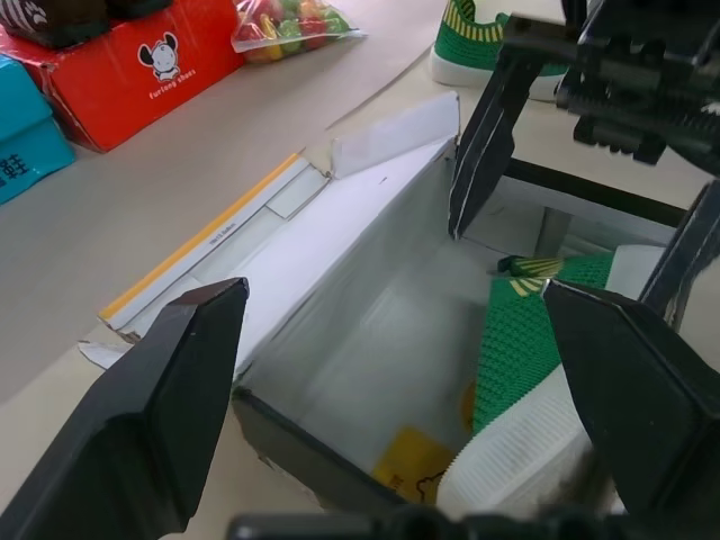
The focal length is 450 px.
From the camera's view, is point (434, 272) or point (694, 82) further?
point (434, 272)

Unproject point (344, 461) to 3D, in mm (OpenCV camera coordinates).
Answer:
(-5, 68, 157)

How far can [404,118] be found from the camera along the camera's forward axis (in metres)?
0.28

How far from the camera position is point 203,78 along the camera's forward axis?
450 mm

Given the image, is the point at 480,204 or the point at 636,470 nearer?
the point at 636,470

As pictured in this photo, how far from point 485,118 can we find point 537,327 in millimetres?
88

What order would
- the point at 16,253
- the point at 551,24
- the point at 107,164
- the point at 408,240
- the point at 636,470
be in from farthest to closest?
1. the point at 107,164
2. the point at 16,253
3. the point at 408,240
4. the point at 551,24
5. the point at 636,470

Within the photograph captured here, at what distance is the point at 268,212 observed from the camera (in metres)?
0.32

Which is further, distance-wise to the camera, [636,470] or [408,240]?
[408,240]

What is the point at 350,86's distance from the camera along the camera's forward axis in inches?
17.14

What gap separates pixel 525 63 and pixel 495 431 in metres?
0.13

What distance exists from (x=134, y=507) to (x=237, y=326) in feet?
0.13

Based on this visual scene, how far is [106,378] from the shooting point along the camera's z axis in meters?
0.07

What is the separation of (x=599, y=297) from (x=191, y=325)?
0.07 metres

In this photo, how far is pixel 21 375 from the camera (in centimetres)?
26.2

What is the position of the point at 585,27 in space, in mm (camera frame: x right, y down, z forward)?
(69, -75, 134)

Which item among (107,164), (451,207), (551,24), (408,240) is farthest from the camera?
(107,164)

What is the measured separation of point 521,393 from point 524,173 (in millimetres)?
123

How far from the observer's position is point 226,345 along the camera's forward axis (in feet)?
0.29

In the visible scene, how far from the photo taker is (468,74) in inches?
15.97

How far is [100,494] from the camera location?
57 mm

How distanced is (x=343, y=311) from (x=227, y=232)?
0.389 feet

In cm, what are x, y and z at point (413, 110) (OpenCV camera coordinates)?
(3.4, -10.0, 27.4)
